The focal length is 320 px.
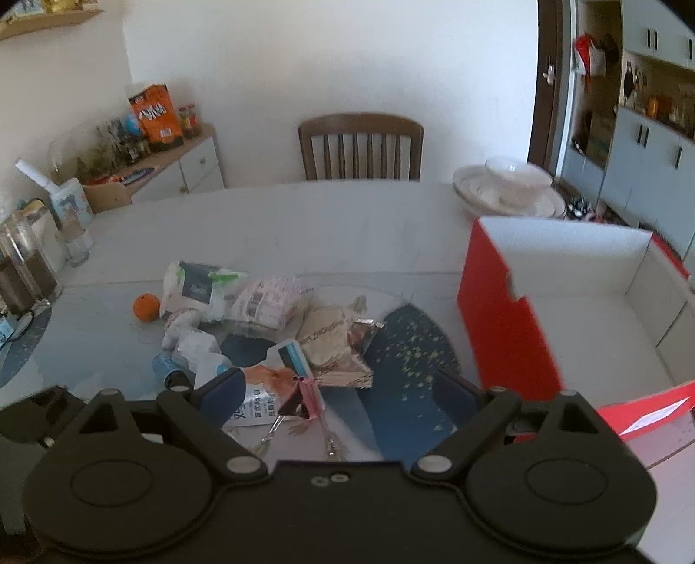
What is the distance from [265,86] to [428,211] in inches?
35.58

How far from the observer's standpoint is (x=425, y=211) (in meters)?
0.509

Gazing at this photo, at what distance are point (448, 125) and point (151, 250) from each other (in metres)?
1.089

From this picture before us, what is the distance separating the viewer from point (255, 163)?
1208 mm

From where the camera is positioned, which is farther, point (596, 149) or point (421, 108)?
point (596, 149)

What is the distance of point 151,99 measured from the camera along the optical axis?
0.820 metres

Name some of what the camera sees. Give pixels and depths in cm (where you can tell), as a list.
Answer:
- sideboard [170,173]: 84.1 cm
- open red box [560,303]: 32.9 cm
- cup [38,255]
- wooden chair [361,124]: 103.6 cm

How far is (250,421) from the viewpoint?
254 mm

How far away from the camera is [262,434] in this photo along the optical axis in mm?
248

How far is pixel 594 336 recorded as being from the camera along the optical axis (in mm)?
286

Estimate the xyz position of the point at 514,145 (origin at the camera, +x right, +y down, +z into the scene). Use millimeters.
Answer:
(698, -609, 1069)

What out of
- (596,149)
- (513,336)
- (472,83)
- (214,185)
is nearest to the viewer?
(513,336)

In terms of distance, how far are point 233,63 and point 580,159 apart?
2671 mm

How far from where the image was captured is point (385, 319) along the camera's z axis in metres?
0.338

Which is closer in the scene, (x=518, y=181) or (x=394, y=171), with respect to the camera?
(x=518, y=181)

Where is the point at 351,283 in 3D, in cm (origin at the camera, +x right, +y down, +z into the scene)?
(1.1, -1.5, 38.6)

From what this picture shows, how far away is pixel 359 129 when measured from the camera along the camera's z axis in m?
1.048

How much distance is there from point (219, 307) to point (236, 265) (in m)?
0.120
